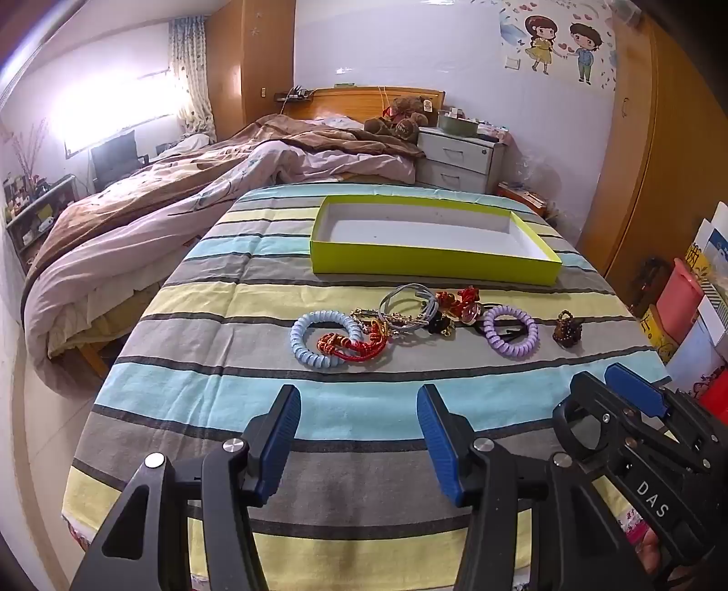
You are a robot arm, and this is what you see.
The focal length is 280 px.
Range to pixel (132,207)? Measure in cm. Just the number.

53.9

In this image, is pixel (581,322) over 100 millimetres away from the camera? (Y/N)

Y.

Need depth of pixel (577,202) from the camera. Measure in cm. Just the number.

120.4

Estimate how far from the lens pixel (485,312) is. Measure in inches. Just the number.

8.9

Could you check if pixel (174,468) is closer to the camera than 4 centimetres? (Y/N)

N.

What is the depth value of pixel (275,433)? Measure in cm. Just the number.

8.5

